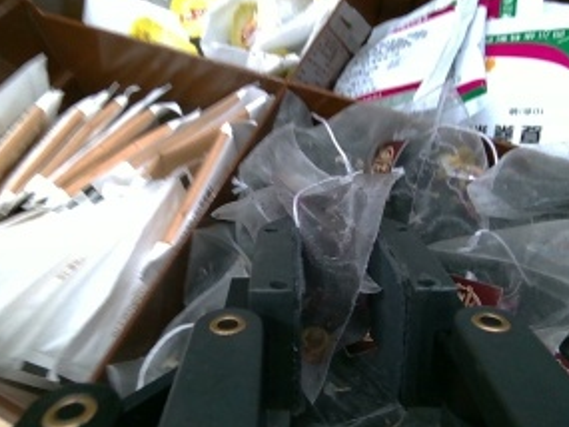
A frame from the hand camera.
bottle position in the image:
Can't see any bottle.
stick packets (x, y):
(100, 144)
